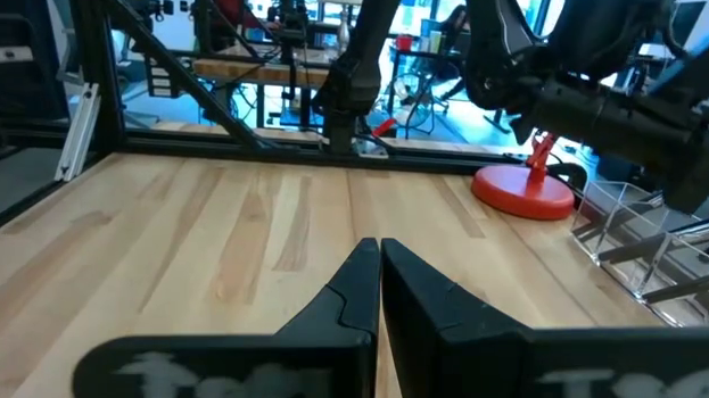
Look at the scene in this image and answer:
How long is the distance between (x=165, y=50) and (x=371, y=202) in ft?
1.219

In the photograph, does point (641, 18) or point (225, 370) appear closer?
point (225, 370)

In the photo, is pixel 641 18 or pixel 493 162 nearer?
pixel 641 18

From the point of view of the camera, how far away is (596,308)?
1.182ft

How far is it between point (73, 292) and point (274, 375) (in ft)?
1.184

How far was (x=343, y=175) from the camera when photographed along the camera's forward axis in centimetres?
59.3

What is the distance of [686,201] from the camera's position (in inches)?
11.07

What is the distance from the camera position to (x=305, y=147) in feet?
2.091

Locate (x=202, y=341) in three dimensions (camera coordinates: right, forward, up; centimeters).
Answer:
(-1.5, 3.5, -1.4)

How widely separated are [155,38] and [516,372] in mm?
622

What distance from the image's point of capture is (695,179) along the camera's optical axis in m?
0.275

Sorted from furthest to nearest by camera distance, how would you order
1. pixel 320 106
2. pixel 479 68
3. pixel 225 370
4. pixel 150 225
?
pixel 320 106 → pixel 150 225 → pixel 479 68 → pixel 225 370

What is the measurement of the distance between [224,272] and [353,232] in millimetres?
154

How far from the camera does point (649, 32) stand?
296 millimetres

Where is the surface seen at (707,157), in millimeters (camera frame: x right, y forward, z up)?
(258, 271, 30)

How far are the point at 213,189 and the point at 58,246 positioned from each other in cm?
18.4

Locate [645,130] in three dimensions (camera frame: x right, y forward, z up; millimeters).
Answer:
(239, 302, 56)

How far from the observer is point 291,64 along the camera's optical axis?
151.0 centimetres

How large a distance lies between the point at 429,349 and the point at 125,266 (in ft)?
1.181

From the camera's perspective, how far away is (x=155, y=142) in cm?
58.9

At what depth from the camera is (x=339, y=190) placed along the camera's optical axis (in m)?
0.542

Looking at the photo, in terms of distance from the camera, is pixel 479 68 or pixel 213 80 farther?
pixel 213 80

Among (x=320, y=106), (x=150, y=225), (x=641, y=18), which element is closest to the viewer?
(x=641, y=18)
